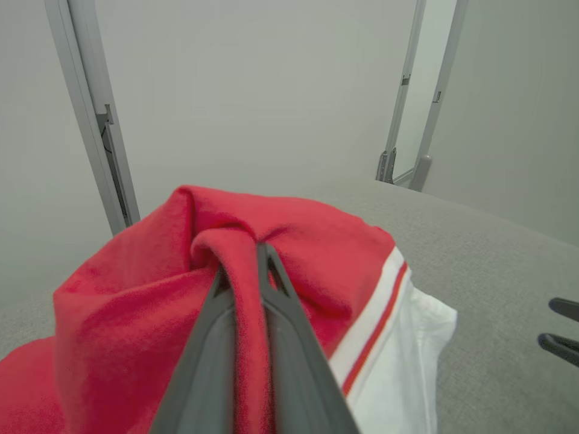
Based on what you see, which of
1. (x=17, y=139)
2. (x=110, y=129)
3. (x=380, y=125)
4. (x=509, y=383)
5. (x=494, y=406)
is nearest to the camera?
(x=494, y=406)

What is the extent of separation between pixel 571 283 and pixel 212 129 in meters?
0.651

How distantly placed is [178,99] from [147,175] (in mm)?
165

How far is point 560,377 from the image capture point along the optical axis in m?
0.264

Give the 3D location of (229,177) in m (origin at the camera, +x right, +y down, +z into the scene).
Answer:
(-0.150, -0.098, 0.735)

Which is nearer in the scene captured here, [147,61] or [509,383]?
[509,383]

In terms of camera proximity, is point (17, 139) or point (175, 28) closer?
point (17, 139)

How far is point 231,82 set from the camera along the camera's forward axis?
0.647m

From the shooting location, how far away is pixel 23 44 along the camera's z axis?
38.1 centimetres

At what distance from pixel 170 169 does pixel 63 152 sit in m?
0.203

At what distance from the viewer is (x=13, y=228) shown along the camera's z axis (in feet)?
1.441

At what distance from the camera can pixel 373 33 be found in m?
0.915

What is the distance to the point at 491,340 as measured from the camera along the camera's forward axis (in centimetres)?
28.8

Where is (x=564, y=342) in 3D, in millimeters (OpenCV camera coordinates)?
(184, 84, 203)

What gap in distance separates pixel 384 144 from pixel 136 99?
946 mm

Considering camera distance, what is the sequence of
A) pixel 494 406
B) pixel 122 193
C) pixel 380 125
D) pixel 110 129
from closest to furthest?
pixel 494 406, pixel 110 129, pixel 122 193, pixel 380 125

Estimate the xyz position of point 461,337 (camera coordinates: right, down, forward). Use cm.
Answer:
(16.0, 11.3, 28.4)

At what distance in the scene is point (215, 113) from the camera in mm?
647

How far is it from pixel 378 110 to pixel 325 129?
0.937 feet

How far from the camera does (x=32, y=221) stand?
0.458 metres

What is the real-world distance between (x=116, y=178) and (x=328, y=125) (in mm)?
626

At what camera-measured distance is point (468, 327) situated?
0.979 ft

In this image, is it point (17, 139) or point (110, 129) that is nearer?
point (17, 139)
